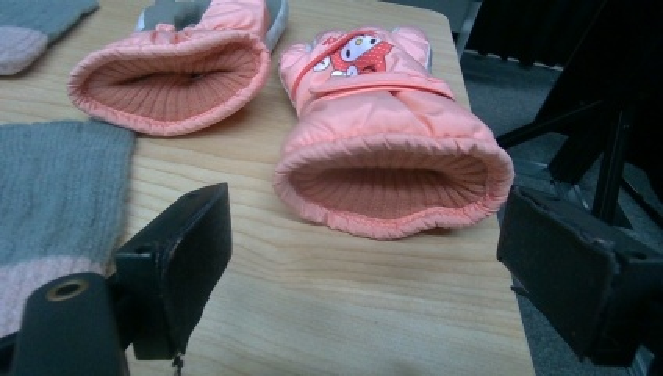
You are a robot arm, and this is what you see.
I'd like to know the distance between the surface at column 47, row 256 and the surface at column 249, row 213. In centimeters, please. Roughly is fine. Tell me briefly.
roughly 8 centimetres
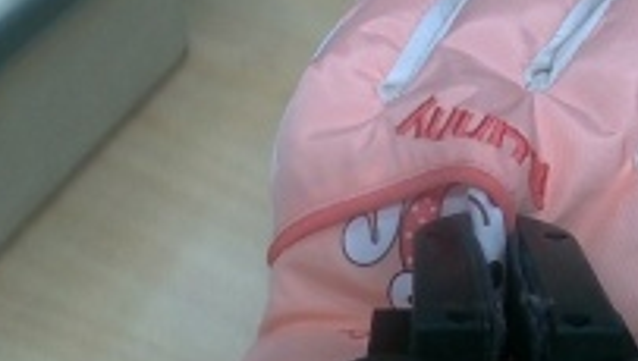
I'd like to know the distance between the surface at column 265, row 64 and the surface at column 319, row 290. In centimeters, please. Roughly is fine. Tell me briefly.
roughly 25 centimetres
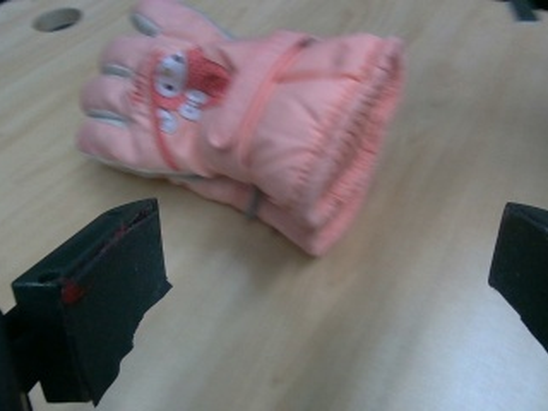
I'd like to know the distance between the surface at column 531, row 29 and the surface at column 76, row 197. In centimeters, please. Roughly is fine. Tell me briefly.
roughly 42 centimetres
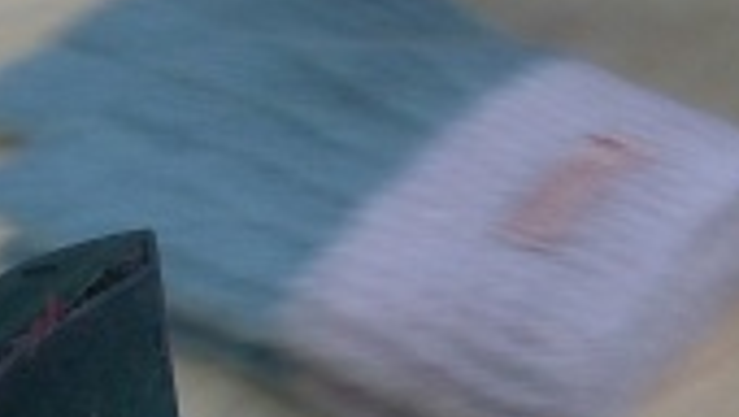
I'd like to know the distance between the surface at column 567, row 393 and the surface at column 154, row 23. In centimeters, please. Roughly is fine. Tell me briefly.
roughly 14 centimetres
